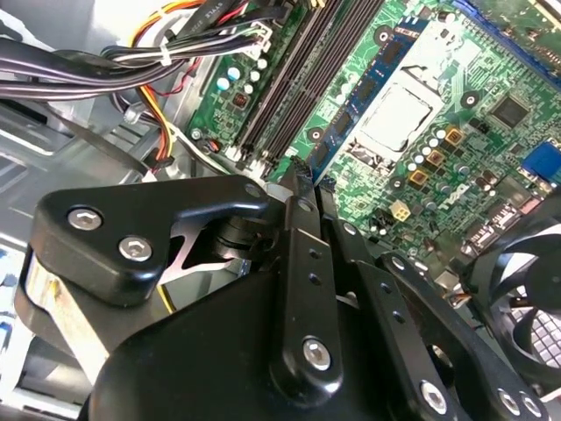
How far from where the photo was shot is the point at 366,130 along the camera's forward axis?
0.779ft

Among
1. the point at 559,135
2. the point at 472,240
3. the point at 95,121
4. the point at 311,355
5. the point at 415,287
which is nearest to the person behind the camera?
the point at 311,355

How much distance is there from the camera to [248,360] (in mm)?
64

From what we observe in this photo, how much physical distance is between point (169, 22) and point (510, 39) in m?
0.21

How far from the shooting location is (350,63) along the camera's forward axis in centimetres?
21.9

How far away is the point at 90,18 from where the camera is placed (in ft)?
0.74

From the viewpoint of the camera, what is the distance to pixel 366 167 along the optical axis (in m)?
0.26

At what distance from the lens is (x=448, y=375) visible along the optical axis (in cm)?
9.0

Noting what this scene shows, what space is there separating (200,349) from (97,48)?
0.25 meters

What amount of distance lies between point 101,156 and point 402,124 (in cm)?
18.7

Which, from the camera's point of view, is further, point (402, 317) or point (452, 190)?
point (452, 190)

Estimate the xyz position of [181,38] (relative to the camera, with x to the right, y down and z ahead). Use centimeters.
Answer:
(-4.5, -7.9, 16.0)

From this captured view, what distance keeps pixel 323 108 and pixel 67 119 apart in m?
0.15

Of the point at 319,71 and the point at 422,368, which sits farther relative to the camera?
the point at 319,71

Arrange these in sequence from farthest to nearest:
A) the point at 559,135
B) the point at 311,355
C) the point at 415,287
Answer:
1. the point at 559,135
2. the point at 415,287
3. the point at 311,355

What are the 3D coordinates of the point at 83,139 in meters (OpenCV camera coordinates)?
(-0.103, -0.037, 0.181)

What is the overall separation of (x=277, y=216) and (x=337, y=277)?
1.12 inches

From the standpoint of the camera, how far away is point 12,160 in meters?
0.15

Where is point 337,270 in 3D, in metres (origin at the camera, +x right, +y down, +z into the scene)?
(0.018, 0.019, 0.108)

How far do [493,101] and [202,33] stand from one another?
193 mm

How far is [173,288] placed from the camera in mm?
277

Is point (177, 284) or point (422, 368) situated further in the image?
point (177, 284)

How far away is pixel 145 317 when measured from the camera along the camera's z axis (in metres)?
0.07
